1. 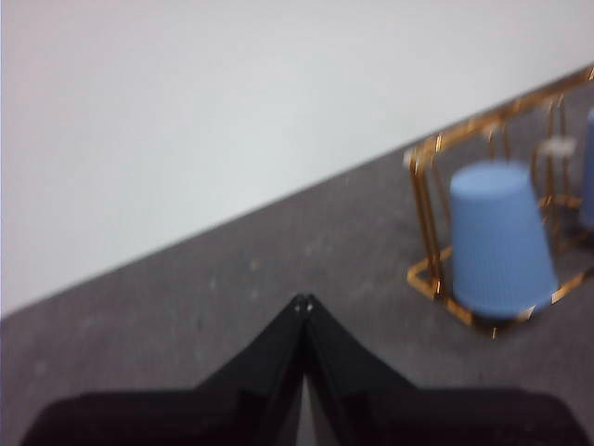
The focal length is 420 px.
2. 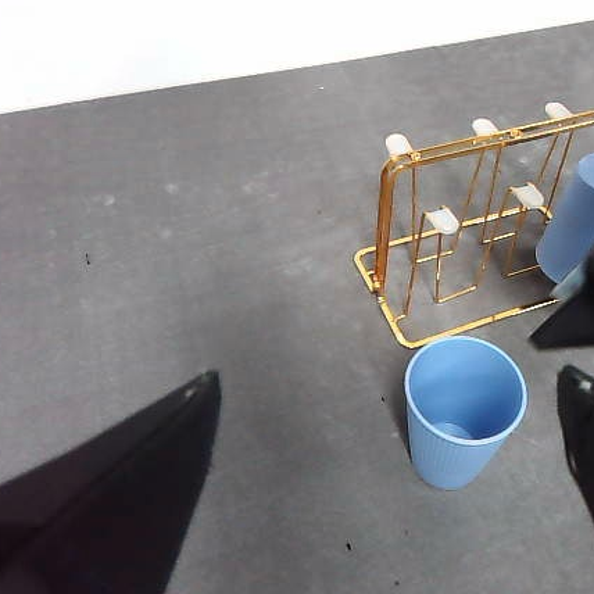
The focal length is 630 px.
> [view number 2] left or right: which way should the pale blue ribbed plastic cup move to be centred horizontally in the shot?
left
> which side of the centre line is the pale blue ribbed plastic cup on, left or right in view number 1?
right
